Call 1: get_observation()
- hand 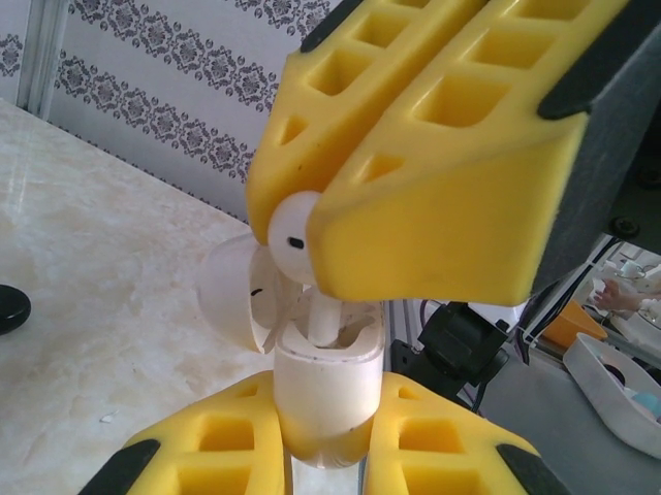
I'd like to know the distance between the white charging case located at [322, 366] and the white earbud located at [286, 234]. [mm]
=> 23 millimetres
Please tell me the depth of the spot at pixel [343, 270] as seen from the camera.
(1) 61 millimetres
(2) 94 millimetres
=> (1)
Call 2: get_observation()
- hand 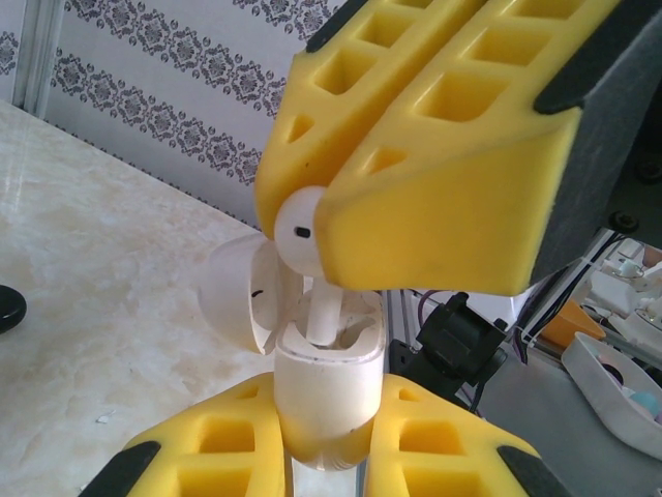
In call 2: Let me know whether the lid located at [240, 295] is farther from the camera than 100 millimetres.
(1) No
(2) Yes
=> (1)
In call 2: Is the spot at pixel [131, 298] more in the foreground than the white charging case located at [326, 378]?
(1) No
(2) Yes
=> (1)
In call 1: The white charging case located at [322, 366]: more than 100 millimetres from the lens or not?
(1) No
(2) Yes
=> (1)
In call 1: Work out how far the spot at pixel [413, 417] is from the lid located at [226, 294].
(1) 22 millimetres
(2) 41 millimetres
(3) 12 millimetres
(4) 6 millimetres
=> (2)
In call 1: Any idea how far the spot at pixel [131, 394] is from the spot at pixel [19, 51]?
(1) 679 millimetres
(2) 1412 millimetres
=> (1)
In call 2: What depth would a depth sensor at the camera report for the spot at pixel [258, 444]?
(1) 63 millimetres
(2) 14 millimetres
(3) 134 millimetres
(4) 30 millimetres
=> (1)
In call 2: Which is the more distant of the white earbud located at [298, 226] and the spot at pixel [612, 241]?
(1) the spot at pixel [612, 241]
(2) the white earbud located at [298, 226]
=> (1)
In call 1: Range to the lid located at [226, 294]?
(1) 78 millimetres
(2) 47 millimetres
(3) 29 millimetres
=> (1)
